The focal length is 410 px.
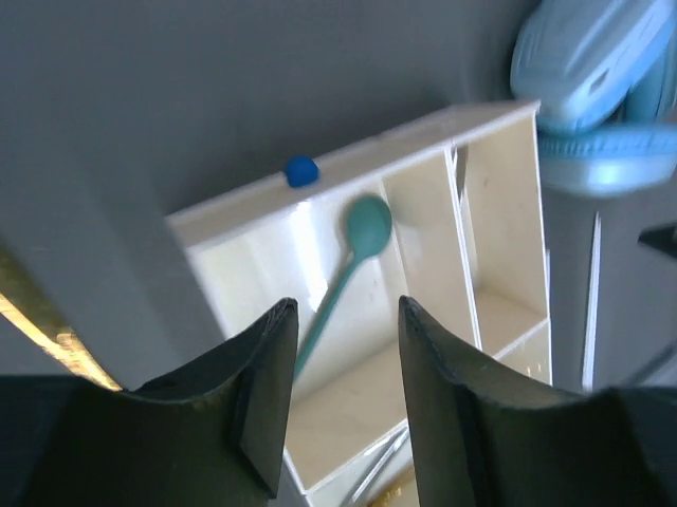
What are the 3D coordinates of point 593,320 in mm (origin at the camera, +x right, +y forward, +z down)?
(306, 502, 81)

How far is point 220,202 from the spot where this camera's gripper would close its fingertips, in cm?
12.8

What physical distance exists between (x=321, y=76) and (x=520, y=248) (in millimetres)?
196

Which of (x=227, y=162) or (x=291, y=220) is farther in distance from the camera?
(x=291, y=220)

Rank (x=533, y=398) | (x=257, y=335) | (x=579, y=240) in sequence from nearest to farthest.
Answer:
(x=533, y=398) → (x=257, y=335) → (x=579, y=240)

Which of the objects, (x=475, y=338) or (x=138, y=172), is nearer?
(x=138, y=172)

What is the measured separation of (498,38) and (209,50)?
22.3 cm

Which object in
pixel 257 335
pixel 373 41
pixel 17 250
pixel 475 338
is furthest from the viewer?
pixel 475 338

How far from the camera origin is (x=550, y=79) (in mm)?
284

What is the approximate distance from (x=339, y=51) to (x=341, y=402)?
0.240m

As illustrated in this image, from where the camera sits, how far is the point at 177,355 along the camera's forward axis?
0.258m

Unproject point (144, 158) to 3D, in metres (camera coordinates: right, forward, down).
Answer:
(-0.107, 0.221, -0.051)

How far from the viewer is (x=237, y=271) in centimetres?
26.2

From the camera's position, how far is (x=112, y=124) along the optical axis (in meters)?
0.210

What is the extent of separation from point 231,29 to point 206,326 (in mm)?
177

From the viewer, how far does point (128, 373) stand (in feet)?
0.805

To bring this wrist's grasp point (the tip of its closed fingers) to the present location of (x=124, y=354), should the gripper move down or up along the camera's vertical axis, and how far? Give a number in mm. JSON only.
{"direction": "down", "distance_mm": 40}

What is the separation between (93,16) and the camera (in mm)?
196

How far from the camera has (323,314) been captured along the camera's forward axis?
11.72 inches

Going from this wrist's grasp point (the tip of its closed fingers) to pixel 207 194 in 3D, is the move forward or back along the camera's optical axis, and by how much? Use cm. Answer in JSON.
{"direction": "forward", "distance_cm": 9.3}

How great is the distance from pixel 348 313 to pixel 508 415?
26.8 centimetres

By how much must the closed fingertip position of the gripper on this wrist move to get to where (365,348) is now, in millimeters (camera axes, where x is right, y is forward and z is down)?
(16, 180, 56)

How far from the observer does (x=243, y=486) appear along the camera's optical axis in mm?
78

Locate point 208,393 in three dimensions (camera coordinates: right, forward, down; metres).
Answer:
(-0.021, 0.065, 0.022)

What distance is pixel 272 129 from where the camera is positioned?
9.87 inches

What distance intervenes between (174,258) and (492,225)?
242 millimetres
